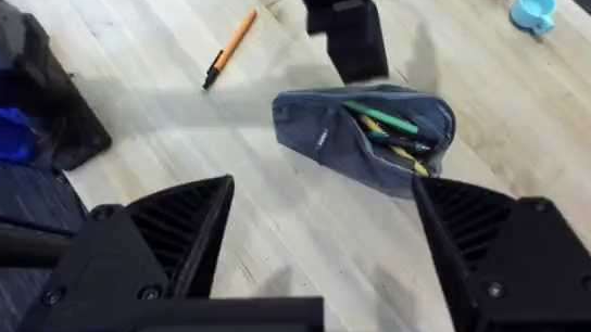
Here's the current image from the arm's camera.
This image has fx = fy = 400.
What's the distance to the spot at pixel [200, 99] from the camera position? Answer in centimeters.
Its depth is about 56.0 cm.
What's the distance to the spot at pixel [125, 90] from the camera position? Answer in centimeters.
Its depth is about 56.4 cm.
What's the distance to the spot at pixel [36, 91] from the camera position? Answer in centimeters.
Its depth is about 47.4 cm.
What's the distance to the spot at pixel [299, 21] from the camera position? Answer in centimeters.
Its depth is about 59.5 cm.
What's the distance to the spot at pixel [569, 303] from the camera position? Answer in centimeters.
Its depth is about 10.1 cm.
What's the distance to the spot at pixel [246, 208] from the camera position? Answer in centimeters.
Its depth is about 51.9 cm.
